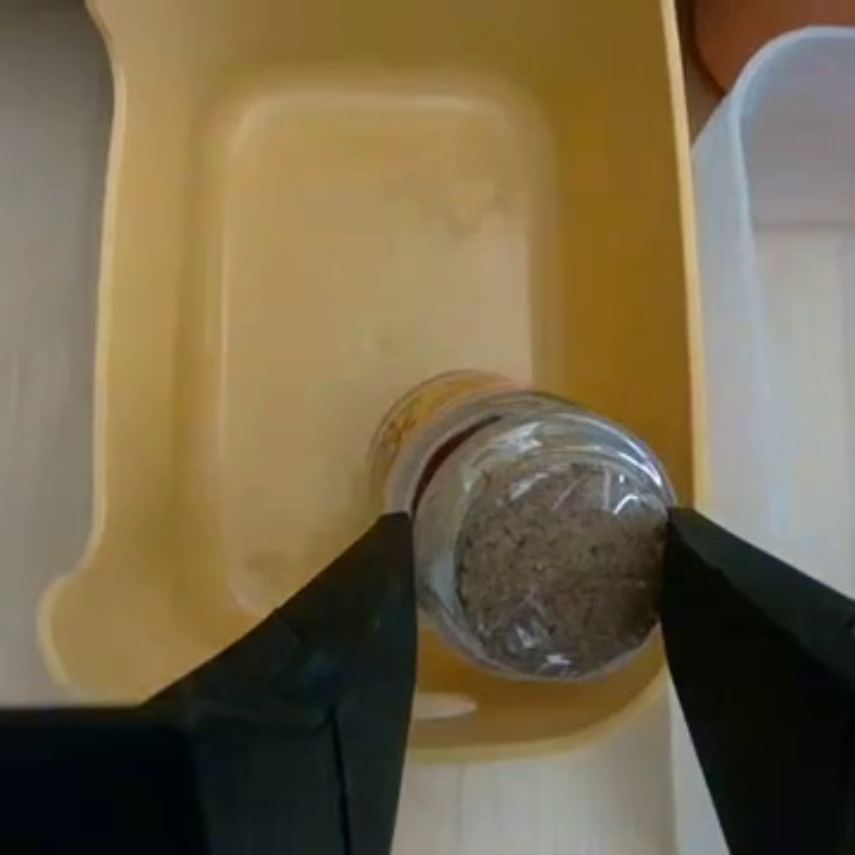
Taking the jar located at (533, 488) as the fixed target, in which direction, right or left, must the yellow tray located at (400, 191) travel within the frame?
right
Moving the jar toward the yellow tray located at (400, 191): up or down, as seen in the picture?
up
For the yellow tray located at (400, 191) to reach the jar, which depth direction relative to the camera is needed: farther or closer?
closer
